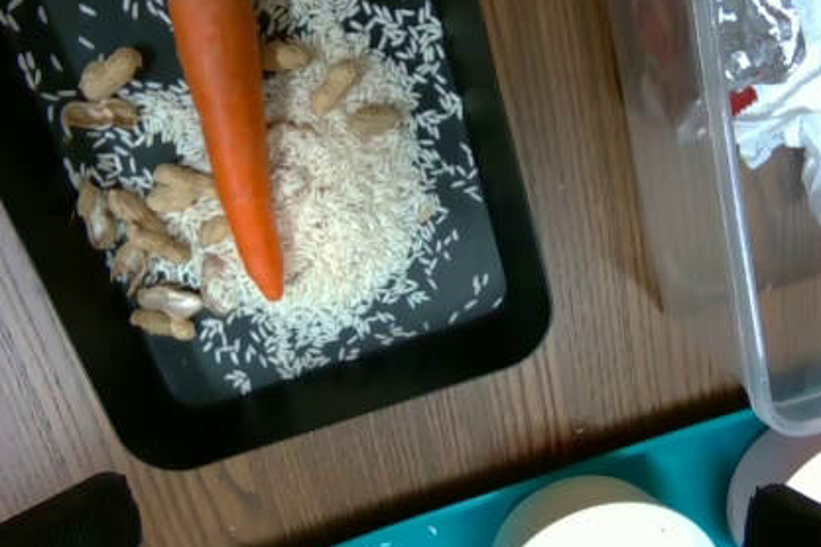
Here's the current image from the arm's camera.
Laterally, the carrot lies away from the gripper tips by 8.3 centimeters left.
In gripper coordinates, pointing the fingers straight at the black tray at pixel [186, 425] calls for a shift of 11.6 centimeters left and 11.3 centimeters down.
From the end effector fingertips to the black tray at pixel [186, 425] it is 22.8 centimeters.
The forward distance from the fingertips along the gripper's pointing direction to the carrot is 17.7 centimeters.
